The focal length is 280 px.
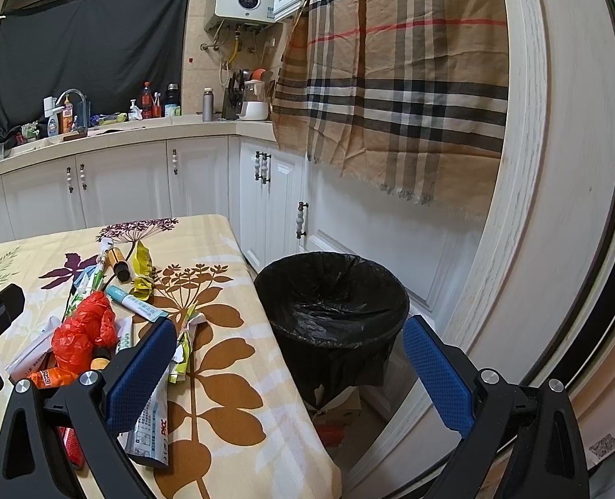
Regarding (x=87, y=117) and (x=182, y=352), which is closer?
(x=182, y=352)

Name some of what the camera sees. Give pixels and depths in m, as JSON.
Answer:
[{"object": "red bag", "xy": [82, 334], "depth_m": 0.175}, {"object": "black-lined bin", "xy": [330, 307], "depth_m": 0.572}, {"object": "cardboard box", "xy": [336, 405], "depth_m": 0.518}]

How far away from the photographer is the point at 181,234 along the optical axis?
0.441 meters

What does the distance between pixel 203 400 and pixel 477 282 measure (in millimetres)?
244

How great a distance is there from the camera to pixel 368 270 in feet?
1.797

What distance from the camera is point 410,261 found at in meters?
0.525

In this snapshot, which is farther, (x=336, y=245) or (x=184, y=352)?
(x=336, y=245)

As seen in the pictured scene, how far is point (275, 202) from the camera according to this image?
0.992 meters

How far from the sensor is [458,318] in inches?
8.80

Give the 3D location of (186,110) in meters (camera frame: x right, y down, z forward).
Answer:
(-0.743, -0.866, 1.439)

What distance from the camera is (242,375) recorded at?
0.214 meters

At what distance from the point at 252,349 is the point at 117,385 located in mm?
186

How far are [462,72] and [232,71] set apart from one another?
5.236 feet

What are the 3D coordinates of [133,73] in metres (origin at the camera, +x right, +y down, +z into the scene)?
(-1.047, -1.073, 1.168)

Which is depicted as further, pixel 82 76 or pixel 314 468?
pixel 82 76

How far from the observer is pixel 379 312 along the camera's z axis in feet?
1.580

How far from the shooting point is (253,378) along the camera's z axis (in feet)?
0.697

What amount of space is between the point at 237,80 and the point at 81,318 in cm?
157.3
